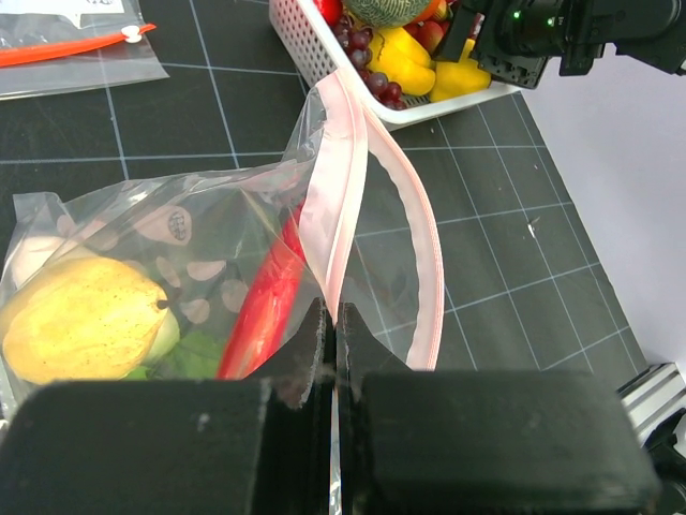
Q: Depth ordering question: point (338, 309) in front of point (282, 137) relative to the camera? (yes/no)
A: yes
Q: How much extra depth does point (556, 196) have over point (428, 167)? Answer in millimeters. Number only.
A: 127
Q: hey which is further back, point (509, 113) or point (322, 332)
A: point (509, 113)
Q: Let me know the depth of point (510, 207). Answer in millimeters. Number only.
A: 616
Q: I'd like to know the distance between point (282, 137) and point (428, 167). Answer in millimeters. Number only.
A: 204
